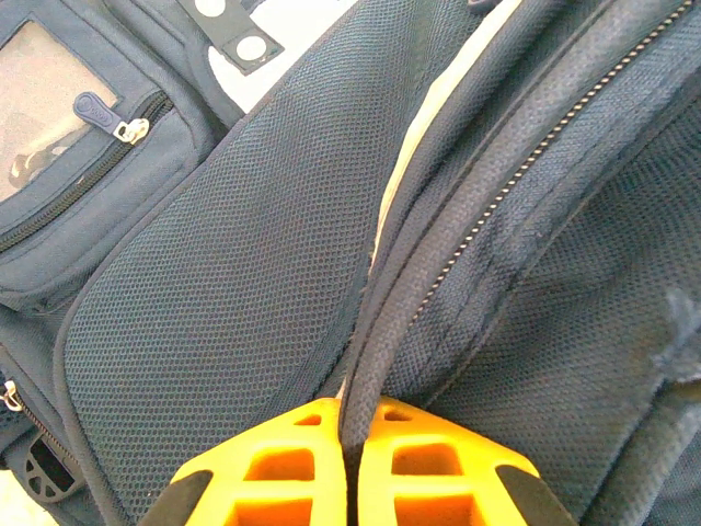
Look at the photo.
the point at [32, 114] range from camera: 206 mm
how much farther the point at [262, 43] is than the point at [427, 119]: 133 mm
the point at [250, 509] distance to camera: 60 mm
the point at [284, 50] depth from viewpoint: 213 mm
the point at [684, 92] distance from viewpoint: 80 mm
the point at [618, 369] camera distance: 73 mm
